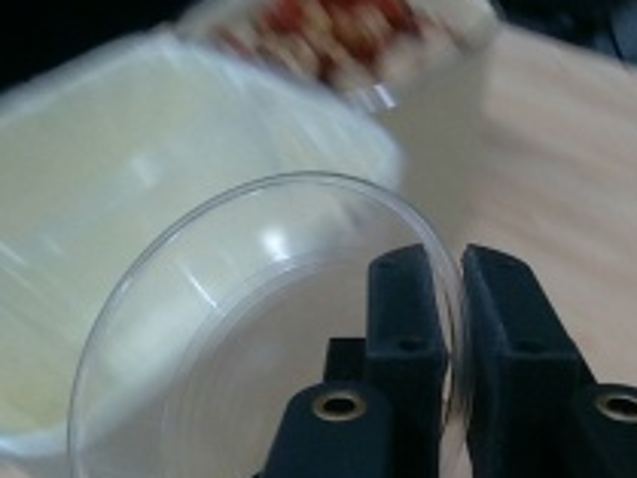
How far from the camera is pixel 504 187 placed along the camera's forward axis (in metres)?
0.421

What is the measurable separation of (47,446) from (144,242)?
7.66 inches

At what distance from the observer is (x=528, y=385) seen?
0.075 metres

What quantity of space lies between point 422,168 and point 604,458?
0.909ft

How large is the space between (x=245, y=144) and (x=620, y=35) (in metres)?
1.699

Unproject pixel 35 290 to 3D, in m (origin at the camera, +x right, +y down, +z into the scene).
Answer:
(-0.131, 0.025, 0.320)

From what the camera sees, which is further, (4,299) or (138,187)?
(138,187)

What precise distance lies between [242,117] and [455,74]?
0.100m

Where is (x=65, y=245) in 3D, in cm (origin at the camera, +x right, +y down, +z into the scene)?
(-11.8, 0.3, 32.4)

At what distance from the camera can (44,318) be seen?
32.6 cm

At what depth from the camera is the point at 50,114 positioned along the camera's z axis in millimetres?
293

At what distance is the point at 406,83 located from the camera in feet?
0.954

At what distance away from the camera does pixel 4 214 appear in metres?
0.298

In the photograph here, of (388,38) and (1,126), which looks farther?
(388,38)

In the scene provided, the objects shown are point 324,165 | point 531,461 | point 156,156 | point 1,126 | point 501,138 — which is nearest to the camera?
point 531,461

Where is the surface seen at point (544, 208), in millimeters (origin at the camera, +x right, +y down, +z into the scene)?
(140, -19, 401)

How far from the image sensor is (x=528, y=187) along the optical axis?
0.418 m

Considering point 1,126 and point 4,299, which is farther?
point 4,299

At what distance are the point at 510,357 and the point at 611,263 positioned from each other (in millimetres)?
321

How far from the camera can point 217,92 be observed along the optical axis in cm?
29.3

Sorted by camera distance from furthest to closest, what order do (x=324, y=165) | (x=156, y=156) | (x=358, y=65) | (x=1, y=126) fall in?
(x=156, y=156) > (x=358, y=65) > (x=1, y=126) > (x=324, y=165)

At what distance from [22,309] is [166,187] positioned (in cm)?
8.7

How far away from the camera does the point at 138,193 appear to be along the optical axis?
1.111ft
